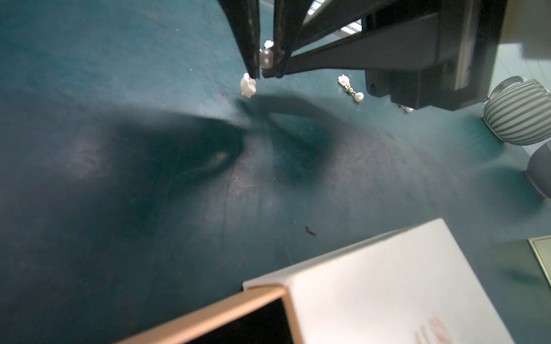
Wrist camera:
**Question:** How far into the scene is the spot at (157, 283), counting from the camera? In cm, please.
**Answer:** 6.9cm.

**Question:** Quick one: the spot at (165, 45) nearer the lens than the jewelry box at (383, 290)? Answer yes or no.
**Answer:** No.

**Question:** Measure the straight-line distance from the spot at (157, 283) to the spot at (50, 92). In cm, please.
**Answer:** 8.5cm.

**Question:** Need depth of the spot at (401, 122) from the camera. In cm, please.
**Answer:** 21.7cm.

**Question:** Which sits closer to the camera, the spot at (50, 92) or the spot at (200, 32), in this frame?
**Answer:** The spot at (50, 92).

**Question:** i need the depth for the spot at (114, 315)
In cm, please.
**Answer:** 6.1cm.

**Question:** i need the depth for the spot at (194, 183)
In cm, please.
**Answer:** 8.9cm.

